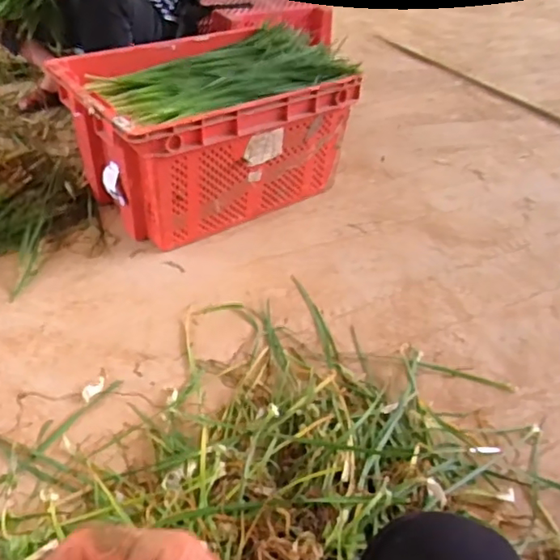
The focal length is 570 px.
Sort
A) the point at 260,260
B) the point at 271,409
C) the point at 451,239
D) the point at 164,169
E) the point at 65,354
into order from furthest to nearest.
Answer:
the point at 451,239 → the point at 260,260 → the point at 164,169 → the point at 65,354 → the point at 271,409

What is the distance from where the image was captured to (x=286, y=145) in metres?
1.280

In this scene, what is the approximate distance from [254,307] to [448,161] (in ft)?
2.537

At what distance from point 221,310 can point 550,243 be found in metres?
0.869

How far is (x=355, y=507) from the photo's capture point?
0.757 m

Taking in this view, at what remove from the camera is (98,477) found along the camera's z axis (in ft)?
2.699

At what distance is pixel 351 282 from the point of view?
1.209 m

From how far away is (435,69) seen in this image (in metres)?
2.173

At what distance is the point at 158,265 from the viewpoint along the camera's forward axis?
1.215 meters

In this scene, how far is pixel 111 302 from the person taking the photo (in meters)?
1.110

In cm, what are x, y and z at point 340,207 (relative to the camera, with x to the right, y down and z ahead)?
(14.9, -17.9, 141.5)

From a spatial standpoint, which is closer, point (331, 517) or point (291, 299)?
point (331, 517)

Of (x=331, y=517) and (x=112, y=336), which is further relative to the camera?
(x=112, y=336)

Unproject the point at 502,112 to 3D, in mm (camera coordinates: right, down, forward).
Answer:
(742, -556, 1900)

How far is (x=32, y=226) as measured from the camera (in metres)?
1.199

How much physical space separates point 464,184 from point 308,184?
1.318ft

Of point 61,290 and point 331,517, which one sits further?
point 61,290

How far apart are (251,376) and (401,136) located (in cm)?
104.4

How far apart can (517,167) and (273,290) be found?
0.897m

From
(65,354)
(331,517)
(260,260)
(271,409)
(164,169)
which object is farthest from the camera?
(260,260)

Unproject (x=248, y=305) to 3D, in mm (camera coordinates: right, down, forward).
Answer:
(-63, 50, 1131)

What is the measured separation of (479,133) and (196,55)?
91.9 centimetres

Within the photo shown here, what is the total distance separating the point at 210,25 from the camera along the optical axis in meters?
1.596
